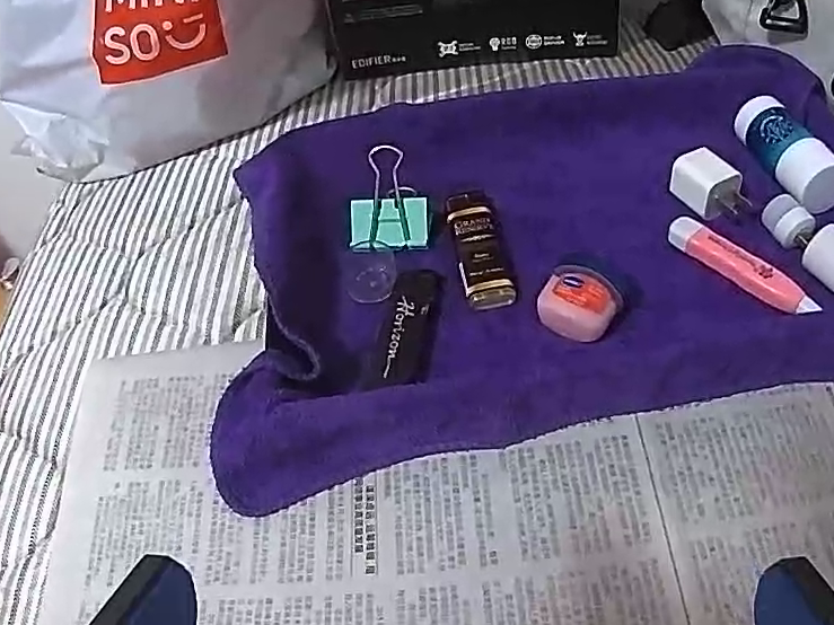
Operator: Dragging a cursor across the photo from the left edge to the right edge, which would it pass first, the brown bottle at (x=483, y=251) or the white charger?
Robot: the brown bottle
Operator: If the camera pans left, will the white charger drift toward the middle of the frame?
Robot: no
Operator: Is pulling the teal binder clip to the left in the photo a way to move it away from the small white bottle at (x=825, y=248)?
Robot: yes
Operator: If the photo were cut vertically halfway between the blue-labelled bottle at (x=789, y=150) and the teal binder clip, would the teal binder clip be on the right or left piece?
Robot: left
